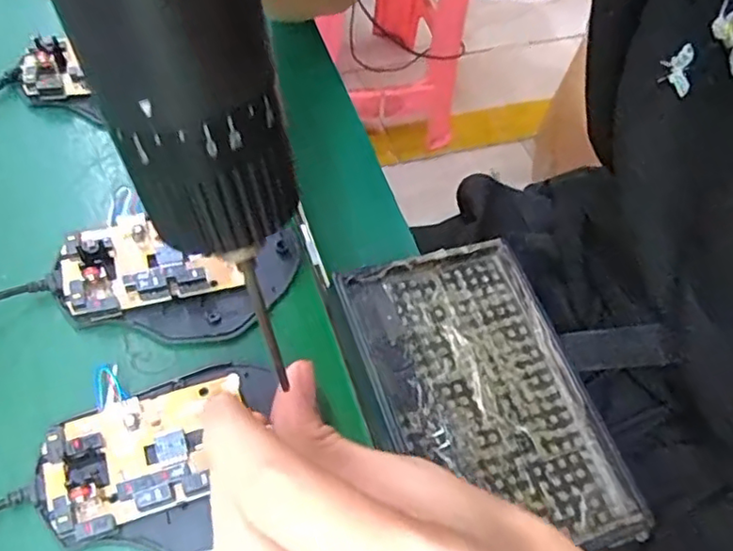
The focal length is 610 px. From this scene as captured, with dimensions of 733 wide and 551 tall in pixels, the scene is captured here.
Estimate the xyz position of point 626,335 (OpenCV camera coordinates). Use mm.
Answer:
(156, 36, 379)

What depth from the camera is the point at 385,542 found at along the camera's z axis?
0.13 m

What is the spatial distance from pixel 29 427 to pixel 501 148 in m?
1.25

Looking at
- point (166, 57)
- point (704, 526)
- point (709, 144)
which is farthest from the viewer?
point (704, 526)

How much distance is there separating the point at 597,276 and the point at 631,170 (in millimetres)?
92

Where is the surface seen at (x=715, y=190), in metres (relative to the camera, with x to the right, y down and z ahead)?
(0.161, -0.039, 0.292)

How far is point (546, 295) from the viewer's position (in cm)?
42.3

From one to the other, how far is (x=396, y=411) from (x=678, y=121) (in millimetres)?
191

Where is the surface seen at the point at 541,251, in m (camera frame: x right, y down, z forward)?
(0.123, -0.017, 0.439)

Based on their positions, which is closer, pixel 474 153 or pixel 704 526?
pixel 704 526

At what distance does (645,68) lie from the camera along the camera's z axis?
0.30 metres

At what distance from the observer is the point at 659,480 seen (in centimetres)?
38.4

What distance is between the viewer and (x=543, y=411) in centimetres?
27.4

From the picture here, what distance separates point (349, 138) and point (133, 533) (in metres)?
0.19

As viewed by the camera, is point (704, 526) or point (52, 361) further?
point (704, 526)

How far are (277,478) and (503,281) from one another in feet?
0.64

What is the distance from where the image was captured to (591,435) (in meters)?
0.27

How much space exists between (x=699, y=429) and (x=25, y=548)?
0.35 metres

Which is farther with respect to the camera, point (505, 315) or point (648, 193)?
point (648, 193)

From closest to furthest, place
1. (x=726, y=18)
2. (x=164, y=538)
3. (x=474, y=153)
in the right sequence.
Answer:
(x=164, y=538), (x=726, y=18), (x=474, y=153)

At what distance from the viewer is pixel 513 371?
28.1 centimetres

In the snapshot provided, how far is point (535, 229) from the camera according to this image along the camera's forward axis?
45.0cm

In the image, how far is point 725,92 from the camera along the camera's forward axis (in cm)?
27.3
